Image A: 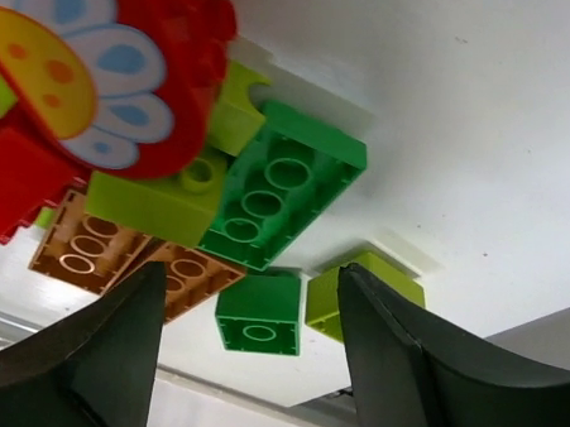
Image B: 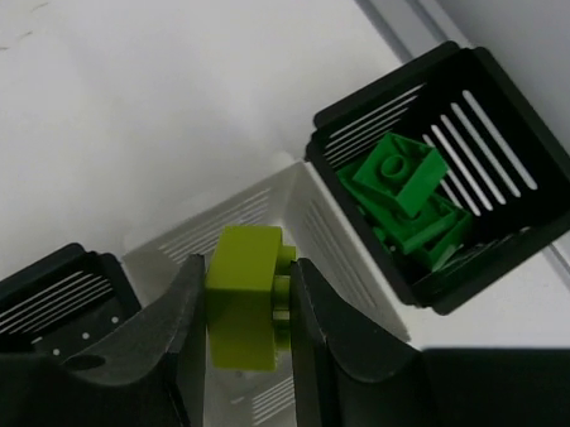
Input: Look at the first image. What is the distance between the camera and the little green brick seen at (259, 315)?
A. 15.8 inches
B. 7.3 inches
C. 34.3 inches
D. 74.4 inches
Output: B
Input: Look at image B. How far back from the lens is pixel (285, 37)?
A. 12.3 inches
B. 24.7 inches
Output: A
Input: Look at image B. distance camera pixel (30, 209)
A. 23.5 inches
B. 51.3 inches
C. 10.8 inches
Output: C
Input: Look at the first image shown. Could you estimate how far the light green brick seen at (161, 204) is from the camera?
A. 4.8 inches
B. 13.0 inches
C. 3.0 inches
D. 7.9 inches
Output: A
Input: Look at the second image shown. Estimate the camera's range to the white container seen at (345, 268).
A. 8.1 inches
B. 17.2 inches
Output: A
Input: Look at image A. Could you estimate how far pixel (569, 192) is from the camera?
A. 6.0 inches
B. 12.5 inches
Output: A
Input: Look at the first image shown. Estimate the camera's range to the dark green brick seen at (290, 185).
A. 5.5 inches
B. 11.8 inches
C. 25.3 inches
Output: A
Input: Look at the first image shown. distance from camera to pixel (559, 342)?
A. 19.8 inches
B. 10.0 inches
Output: B
